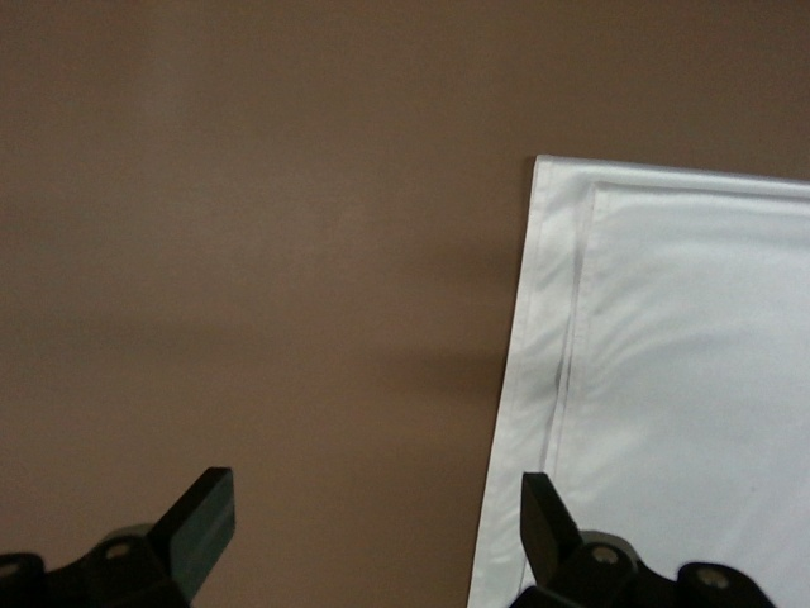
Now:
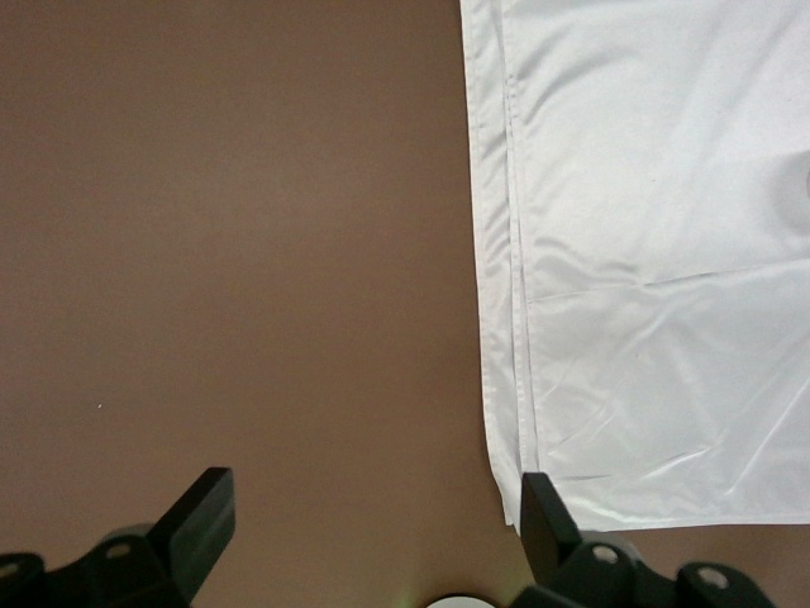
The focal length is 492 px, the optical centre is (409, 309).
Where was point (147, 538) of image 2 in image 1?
on the gripper
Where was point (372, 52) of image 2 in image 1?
[381, 233]
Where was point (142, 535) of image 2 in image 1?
on the gripper
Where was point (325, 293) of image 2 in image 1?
[241, 551]
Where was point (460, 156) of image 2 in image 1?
[478, 407]
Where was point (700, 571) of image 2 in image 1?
on the gripper
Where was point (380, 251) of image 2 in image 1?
[333, 511]
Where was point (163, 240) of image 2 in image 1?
[13, 425]
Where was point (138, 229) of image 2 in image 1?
out of view
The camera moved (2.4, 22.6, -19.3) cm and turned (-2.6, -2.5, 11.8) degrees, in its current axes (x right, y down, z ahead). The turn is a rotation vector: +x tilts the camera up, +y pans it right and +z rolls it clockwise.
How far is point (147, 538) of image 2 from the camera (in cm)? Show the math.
Match in image 1: it moves with the camera, so can't triangulate
Depth: about 11.4 cm
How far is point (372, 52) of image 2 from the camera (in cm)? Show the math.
Match in image 1: (381, 233)
Lens distortion: small
Corrected for the turn = (381, 233) rotated by (2.6, 2.5, -11.8) degrees = (385, 216)
Disparity in y = 216 - 52 = 164 px
Pixels from centre = 216 - 309 = -93 px
Depth = (focal length * move down - pixels from centre * move ahead) / disparity = (492 * 22.6 - (-93) * (-19.3)) / 164 = (11119.2 - 1794.9) / 164 = 9324.3 / 164 = 56.9 cm
